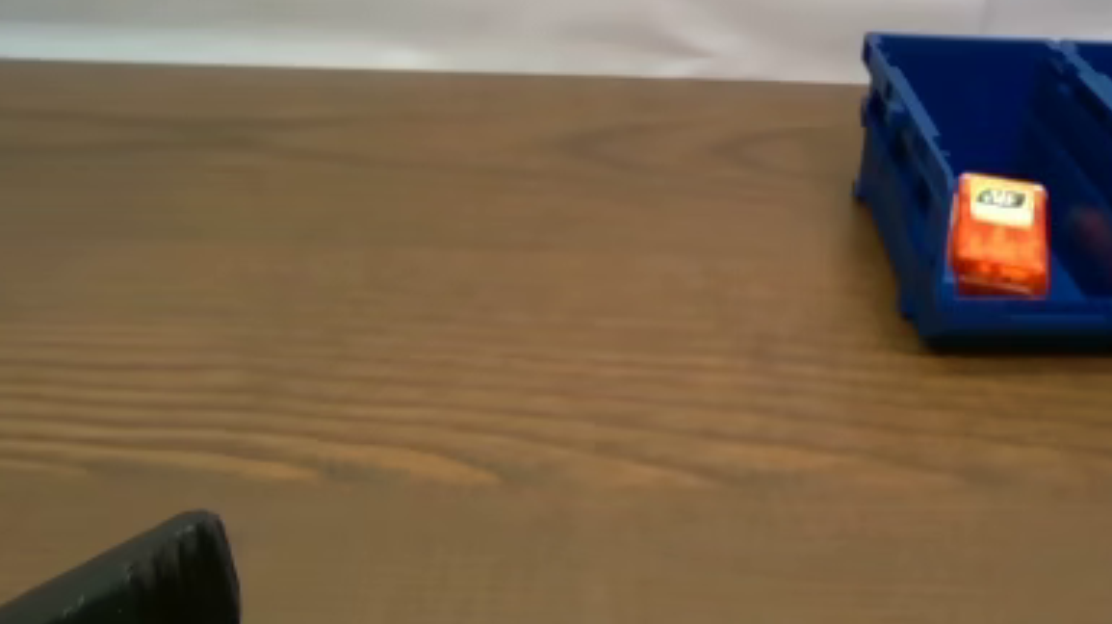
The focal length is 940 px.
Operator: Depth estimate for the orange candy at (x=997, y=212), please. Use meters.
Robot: about 0.394 meters
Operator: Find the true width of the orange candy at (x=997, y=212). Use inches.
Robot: about 1.5 inches
